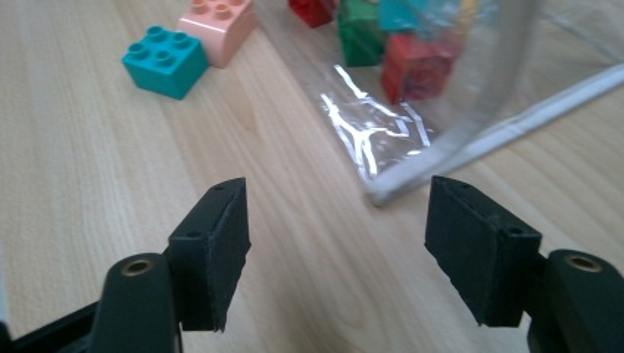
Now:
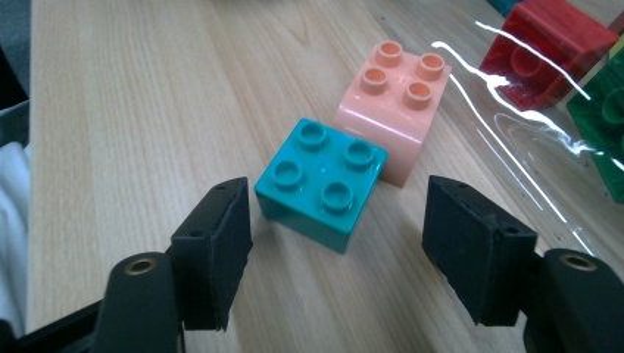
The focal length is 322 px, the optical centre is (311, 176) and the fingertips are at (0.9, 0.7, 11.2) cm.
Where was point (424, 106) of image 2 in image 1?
[226, 17]
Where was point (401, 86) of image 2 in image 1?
[213, 7]
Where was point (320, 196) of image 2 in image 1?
[154, 58]
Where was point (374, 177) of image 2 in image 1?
[190, 51]
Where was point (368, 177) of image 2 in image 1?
[186, 51]
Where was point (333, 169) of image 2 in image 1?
[166, 48]
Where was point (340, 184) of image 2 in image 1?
[166, 51]
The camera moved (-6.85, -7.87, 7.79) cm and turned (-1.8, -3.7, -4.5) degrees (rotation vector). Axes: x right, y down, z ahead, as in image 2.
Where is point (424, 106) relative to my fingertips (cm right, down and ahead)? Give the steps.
In image 1: (226, 17)
Lens distortion: small
With the camera's turn undone = (226, 17) rotated by (1.8, 3.7, 4.5) degrees = (260, 1)
Parallax in x = 260 − 424 = -164 px
Pixels from centre = 260 − 311 = -51 px
Depth = (focal length × move right − pixels from centre × move ahead) / parallax = (322 × (-6.85) − (-51) × 7.79) / (-164) = (-2205.7 − (-397.29)) / (-164) = -1808.41 / (-164) = 11.0 cm
Right of the camera = (x − centre x) × depth / focal length = (424 − 311) × 11.0 / 322 = 3.9 cm
Down from the camera = (y − centre y) × depth / focal length = (106 − 176) × 11.0 / 322 = -2.4 cm
From the fingertips = (right, down, depth) − fingertips = (3.9, -2.4, 11.0) − (0.9, 0.7, 11.2) = (3.0, -3.1, -0.2) cm
Would closing now pinch that exact spot? no
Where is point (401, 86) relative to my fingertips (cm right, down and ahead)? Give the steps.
In image 1: (213, 7)
Lens distortion: small
With the camera's turn undone = (213, 7) rotated by (1.8, 3.7, 4.5) degrees = (248, -10)
Parallax in x = 248 − 401 = -153 px
Pixels from centre = 248 − 311 = -63 px
Depth = (focal length × move right − pixels from centre × move ahead) / parallax = (322 × (-6.85) − (-63) × 7.79) / (-153) = (-2205.7 − (-490.77)) / (-153) = -1714.93 / (-153) = 11.2 cm
Right of the camera = (x − centre x) × depth / focal length = (401 − 311) × 11.2 / 322 = 3.1 cm
Down from the camera = (y − centre y) × depth / focal length = (86 − 176) × 11.2 / 322 = -3.1 cm
From the fingertips = (right, down, depth) − fingertips = (3.1, -3.1, 11.2) − (0.9, 0.7, 11.2) = (2.2, -3.8, 0.0) cm
Would closing now pinch that exact spot? no
